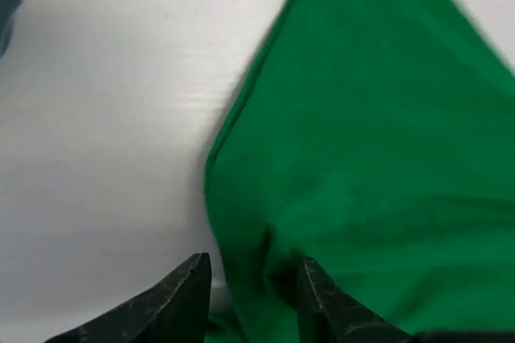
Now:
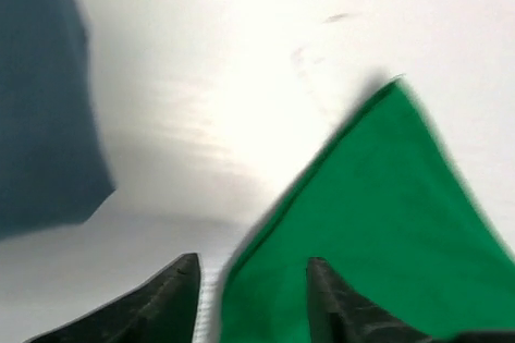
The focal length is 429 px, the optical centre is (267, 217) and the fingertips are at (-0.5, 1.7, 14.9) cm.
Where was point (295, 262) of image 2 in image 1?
[280, 138]
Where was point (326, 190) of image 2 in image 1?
[300, 44]
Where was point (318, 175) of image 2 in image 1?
[287, 27]
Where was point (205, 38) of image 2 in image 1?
out of view
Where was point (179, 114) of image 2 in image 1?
out of view
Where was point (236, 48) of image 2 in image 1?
out of view
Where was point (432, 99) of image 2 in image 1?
out of view
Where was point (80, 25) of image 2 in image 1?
out of view
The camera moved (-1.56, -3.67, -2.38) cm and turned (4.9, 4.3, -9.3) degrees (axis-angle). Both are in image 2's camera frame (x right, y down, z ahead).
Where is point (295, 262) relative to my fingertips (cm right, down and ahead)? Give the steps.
Same point in image 1: (280, 138)
Lens distortion: small
Corrected for the turn = (280, 138) rotated by (-4.9, -4.3, 9.3) degrees = (257, 176)
Shift in y = 176 − 262 = -86 px
Pixels from centre = 176 − 217 = -41 px
Depth = (focal length × move down − pixels from centre × move ahead) ÷ shift = (429 × (-3.67) − (-41) × (-2.38)) ÷ (-86) = (-1574.43 − 97.58) ÷ (-86) = -1672.01 ÷ (-86) = 19.4 cm
Right of the camera = (x − centre x) × depth ÷ focal length = (295 − 267) × 19.4 ÷ 429 = 1.3 cm
Down from the camera = (y − centre y) × depth ÷ focal length = (262 − 217) × 19.4 ÷ 429 = 2.0 cm
From the fingertips = (right, down, depth) − fingertips = (1.3, 2.0, 19.4) − (-0.5, 1.7, 14.9) = (1.8, 0.3, 4.5) cm
Is that point where the fingertips would close? no
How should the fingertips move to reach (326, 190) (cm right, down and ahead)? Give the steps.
Same point in image 1: (300, 44)
Lens distortion: small
Corrected for the turn = (300, 44) rotated by (-4.9, -4.3, 9.3) degrees = (291, 91)
Shift in y = 91 − 190 = -99 px
Pixels from centre = 91 − 217 = -126 px
Depth = (focal length × move down − pixels from centre × move ahead) ÷ shift = (429 × (-3.67) − (-126) × (-2.38)) ÷ (-99) = (-1574.43 − 299.88) ÷ (-99) = -1874.31 ÷ (-99) = 18.9 cm
Right of the camera = (x − centre x) × depth ÷ focal length = (326 − 267) × 18.9 ÷ 429 = 2.6 cm
Down from the camera = (y − centre y) × depth ÷ focal length = (190 − 217) × 18.9 ÷ 429 = -1.2 cm
From the fingertips = (right, down, depth) − fingertips = (2.6, -1.2, 18.9) − (-0.5, 1.7, 14.9) = (3.1, -2.9, 4.0) cm
Is that point where the fingertips would close? no
